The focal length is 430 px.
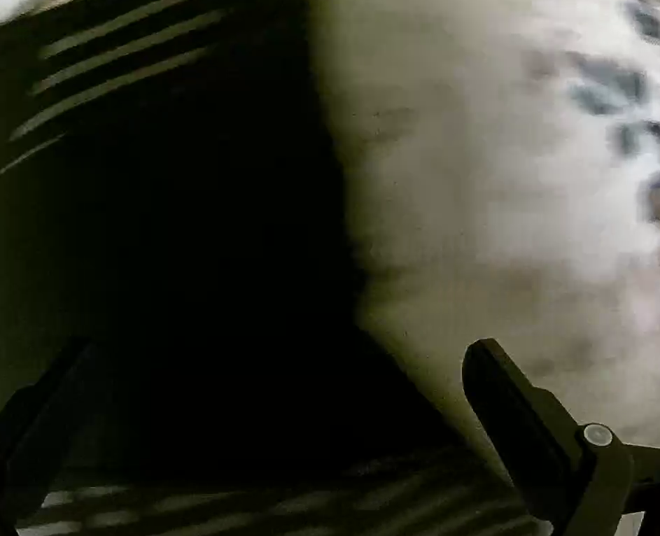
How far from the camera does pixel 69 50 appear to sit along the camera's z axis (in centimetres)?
17.3

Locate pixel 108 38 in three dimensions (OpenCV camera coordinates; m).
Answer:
(-0.111, -0.115, 0.174)

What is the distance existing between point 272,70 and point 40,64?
130 mm

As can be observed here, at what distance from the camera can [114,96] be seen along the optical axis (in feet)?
0.566

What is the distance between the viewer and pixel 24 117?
17.1cm

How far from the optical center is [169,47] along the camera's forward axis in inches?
6.89

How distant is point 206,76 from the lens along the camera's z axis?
0.174m

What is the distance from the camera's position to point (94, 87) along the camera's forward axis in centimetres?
17.2

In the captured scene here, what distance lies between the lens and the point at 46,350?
0.166m

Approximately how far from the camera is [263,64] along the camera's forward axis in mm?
175

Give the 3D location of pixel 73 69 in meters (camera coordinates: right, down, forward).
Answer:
(-0.129, -0.098, 0.173)

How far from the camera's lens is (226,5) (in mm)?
177

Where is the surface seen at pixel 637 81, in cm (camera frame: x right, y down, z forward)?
(18.0, -9.6, 18.1)

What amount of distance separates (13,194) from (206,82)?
0.113m
